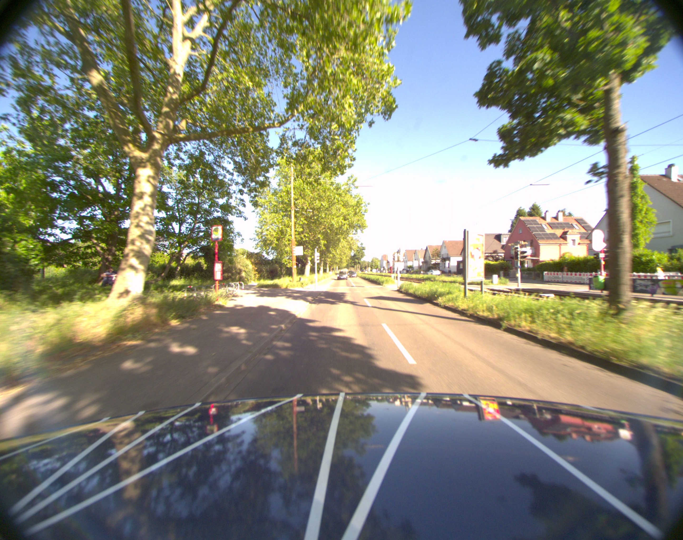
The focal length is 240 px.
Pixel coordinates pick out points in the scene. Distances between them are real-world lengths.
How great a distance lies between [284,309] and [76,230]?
1631cm

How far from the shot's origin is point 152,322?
5.53 meters

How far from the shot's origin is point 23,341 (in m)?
3.75

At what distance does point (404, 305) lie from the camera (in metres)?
11.5

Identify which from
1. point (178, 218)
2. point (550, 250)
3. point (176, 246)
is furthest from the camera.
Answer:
point (550, 250)

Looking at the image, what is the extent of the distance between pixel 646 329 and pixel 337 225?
923 inches

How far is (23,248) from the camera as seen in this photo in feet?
27.3

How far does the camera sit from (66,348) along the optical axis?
3961mm

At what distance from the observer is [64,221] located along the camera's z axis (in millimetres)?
15712

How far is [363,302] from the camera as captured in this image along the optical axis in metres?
13.0

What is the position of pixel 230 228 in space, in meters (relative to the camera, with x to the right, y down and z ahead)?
(-8.64, -3.34, 18.39)

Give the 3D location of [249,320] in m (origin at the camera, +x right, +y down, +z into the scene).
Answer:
(-3.00, 1.54, 7.73)

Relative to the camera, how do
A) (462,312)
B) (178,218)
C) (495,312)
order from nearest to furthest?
(495,312)
(462,312)
(178,218)

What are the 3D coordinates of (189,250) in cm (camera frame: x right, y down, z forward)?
(-1284, -181, 2007)

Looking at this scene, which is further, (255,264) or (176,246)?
(255,264)

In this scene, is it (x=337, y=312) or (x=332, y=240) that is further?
(x=332, y=240)

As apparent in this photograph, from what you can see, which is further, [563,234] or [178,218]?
[563,234]

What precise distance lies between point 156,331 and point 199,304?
7.08ft

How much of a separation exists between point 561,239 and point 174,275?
52.3 meters

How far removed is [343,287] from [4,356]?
21495 millimetres

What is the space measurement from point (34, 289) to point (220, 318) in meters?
7.39

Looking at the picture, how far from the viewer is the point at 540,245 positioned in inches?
1463

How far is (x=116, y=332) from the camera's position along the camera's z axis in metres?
4.59
